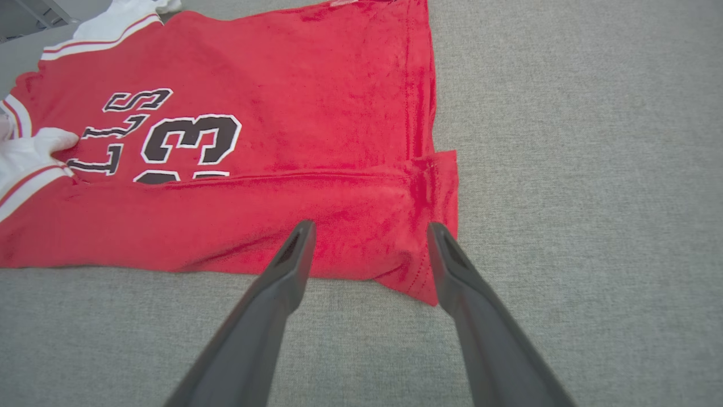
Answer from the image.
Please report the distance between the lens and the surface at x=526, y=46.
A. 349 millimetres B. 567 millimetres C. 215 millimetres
C
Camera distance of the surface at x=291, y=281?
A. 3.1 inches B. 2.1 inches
A
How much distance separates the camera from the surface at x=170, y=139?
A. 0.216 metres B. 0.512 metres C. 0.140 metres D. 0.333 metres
A
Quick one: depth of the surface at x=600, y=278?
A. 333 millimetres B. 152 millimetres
B
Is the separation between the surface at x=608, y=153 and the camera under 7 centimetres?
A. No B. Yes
A
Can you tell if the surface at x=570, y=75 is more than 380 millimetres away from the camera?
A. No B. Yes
A
